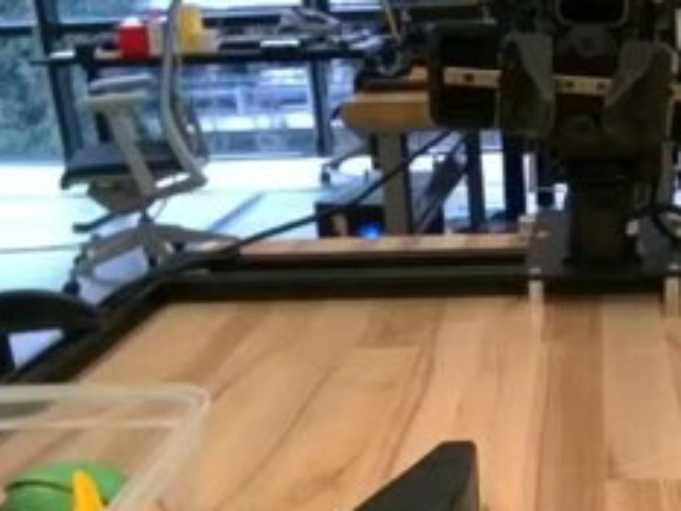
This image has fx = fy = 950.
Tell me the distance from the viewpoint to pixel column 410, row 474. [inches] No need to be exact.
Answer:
About 4 in.
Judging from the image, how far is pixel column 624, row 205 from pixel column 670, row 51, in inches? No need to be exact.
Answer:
It comes to 8 in.
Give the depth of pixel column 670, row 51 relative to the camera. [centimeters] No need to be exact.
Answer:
Roughly 53 cm.
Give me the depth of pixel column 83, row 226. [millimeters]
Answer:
4086 mm from the camera.
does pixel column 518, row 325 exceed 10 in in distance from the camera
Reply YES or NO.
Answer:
YES
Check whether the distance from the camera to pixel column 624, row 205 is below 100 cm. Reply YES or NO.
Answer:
YES
